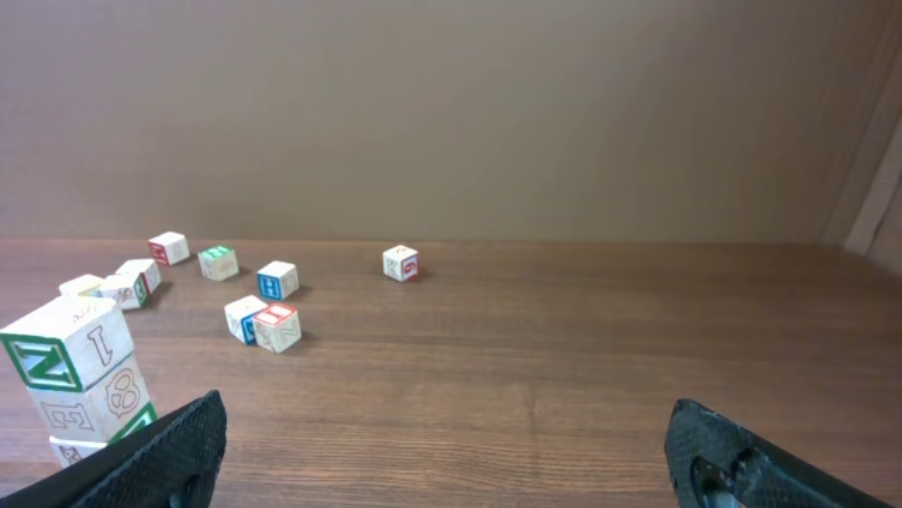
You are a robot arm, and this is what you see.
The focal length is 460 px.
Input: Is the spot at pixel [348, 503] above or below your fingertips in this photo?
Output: The spot at pixel [348, 503] appears below the fingertips in the photo.
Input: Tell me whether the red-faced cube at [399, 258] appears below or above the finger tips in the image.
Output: In the image, the red-faced cube at [399, 258] is above the finger tips.
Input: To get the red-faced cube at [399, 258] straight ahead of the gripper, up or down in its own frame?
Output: Move down.
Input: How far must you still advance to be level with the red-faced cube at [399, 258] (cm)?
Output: Approximately 40.1 cm.
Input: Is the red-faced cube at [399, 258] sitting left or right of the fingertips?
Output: Confirmed: left.
